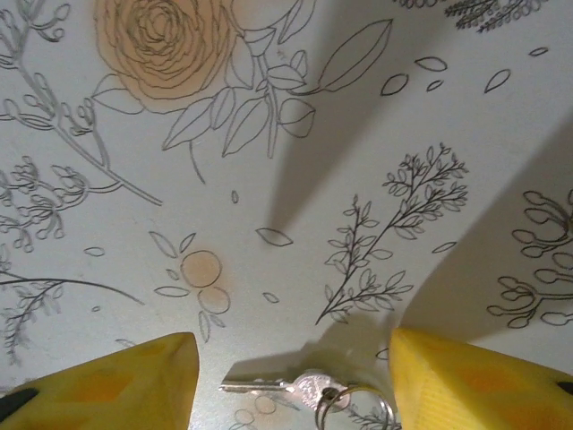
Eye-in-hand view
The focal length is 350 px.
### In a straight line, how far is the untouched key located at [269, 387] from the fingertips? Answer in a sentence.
From the end effector fingertips to the untouched key located at [269, 387] it is 21 mm.

